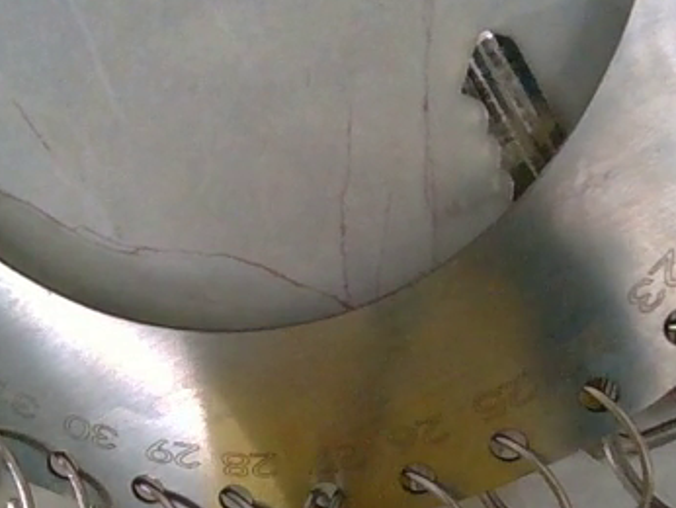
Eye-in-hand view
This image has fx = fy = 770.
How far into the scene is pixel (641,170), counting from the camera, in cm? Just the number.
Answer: 7.8
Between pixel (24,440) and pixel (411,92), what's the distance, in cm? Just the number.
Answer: 6.5
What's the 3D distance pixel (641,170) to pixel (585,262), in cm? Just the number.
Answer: 1.1
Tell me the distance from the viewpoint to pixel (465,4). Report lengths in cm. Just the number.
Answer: 8.3
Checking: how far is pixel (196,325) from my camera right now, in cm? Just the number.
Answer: 9.6
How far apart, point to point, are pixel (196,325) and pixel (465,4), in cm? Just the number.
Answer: 4.8
